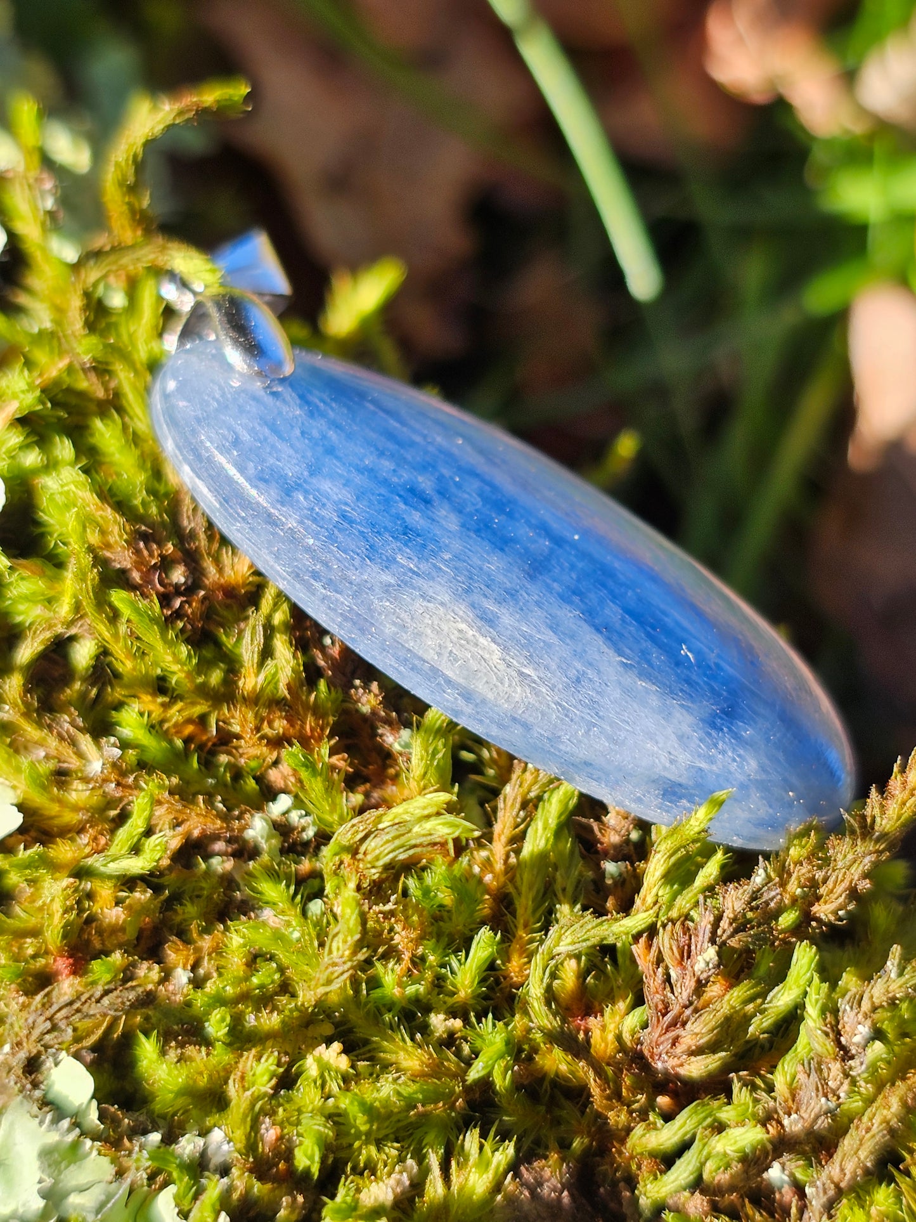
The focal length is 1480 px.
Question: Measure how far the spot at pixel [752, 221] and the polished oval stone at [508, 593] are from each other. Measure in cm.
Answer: 4.7

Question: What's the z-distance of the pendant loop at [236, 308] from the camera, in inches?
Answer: 2.6

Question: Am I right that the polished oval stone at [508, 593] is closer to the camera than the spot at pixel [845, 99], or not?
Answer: Yes.

